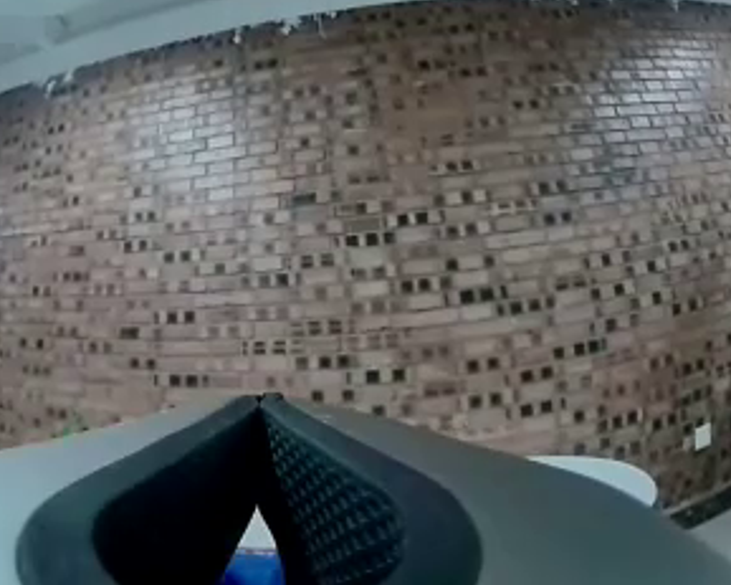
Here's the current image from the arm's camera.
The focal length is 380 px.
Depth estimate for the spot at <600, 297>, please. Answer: 162 centimetres
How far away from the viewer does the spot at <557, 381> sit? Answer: 159 centimetres
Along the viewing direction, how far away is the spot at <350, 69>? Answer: 164 centimetres
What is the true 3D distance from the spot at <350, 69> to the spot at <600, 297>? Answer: 151 centimetres
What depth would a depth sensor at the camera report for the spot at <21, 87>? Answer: 156 centimetres
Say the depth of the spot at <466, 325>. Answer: 157 centimetres
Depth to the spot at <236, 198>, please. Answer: 156 centimetres
